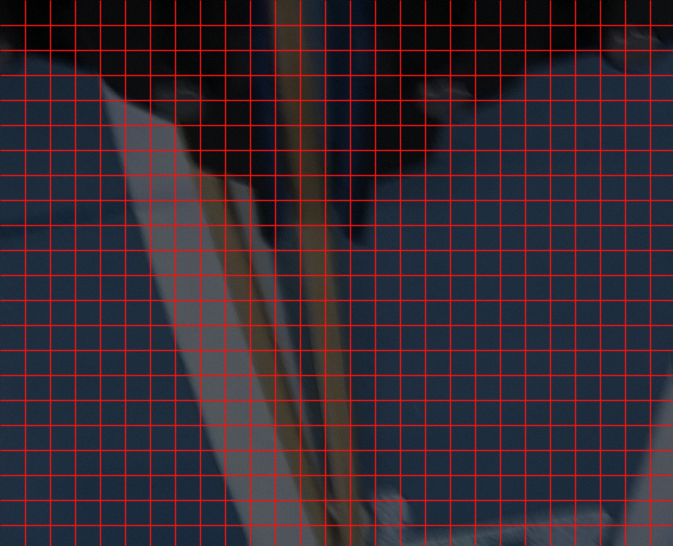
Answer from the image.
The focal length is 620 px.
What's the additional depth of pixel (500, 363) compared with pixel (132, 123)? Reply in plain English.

That's about 1.2 inches.

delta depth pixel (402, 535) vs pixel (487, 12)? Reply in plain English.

Looks like 4.8 inches.

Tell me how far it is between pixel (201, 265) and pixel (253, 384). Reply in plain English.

I get 1.4 inches.

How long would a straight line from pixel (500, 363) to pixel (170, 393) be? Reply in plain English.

Roughly 3.4 inches in a straight line.

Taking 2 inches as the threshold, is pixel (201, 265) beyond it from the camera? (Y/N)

Y.

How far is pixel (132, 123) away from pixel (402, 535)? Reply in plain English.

Around 5.9 inches.

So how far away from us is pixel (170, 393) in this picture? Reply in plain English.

6.2 inches or so.

